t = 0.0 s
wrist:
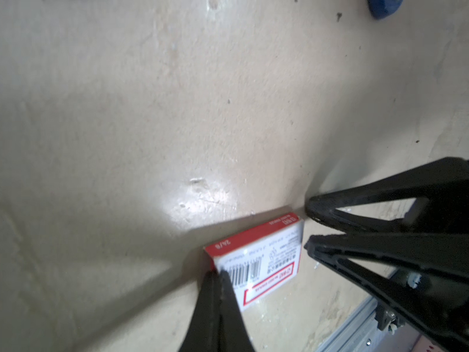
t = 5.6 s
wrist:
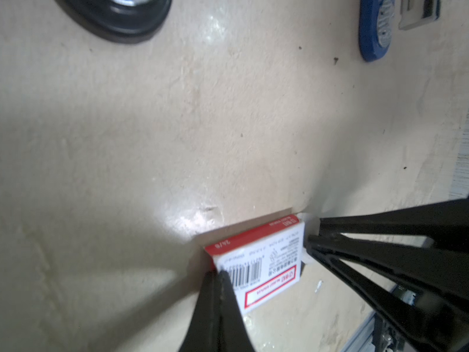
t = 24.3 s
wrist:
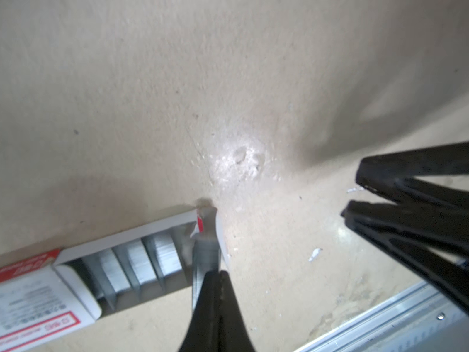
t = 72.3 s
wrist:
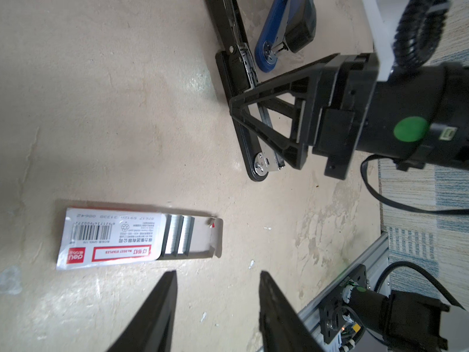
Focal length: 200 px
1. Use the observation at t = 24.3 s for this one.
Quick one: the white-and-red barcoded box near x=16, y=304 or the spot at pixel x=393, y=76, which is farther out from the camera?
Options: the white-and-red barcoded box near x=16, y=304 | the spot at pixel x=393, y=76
the spot at pixel x=393, y=76
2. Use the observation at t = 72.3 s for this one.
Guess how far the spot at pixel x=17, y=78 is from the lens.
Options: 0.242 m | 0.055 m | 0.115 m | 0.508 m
0.115 m
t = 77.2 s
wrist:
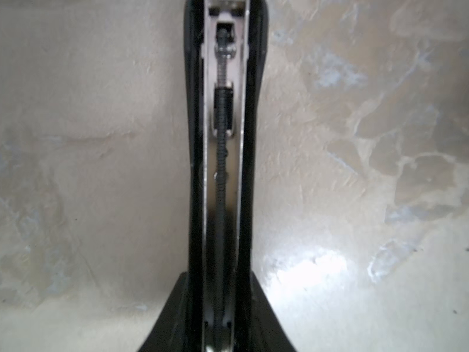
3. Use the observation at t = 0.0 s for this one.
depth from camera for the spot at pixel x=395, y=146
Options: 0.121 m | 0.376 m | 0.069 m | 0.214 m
0.214 m
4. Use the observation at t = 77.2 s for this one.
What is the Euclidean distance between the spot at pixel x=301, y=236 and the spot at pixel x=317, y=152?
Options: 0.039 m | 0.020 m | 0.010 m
0.039 m
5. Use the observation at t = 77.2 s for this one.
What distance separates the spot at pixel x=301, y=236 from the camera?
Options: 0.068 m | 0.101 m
0.101 m
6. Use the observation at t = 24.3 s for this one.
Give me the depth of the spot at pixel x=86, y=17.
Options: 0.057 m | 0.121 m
0.057 m
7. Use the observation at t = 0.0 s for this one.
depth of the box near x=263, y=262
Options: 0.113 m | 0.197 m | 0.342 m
0.113 m
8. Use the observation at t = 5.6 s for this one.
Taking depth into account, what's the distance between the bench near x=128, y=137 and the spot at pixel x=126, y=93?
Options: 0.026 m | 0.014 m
0.014 m
